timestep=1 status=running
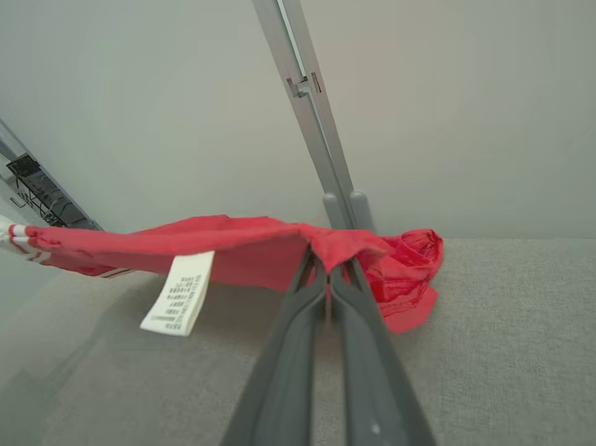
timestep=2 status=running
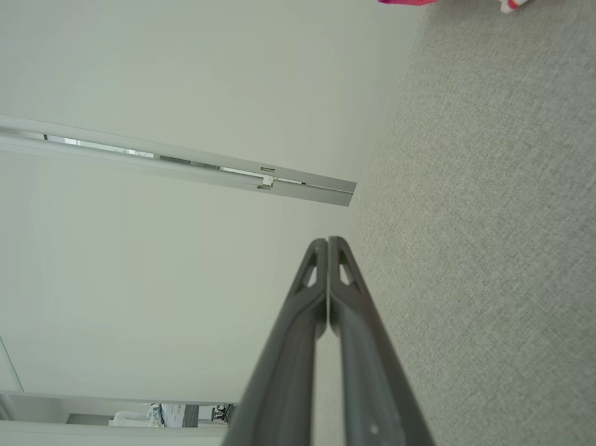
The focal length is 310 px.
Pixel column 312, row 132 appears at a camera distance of 73.1 centimeters.
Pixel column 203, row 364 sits 115.2 centimeters from the camera.
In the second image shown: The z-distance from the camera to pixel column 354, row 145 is 75.3 centimeters.
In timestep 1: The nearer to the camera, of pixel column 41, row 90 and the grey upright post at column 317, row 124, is the grey upright post at column 317, row 124.
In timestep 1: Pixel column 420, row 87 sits 49.5 centimeters from the camera.
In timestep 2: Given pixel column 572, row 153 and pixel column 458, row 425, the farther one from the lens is pixel column 458, row 425.
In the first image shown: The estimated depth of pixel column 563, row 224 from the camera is 55.3 centimeters.
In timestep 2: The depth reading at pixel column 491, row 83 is 18.9 centimeters.
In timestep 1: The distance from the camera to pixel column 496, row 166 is 53.0 centimeters.
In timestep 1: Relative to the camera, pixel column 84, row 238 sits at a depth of 21.7 centimeters.
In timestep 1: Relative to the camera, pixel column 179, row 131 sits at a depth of 76.3 centimeters.
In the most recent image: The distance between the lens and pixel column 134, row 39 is 62.4 centimeters.
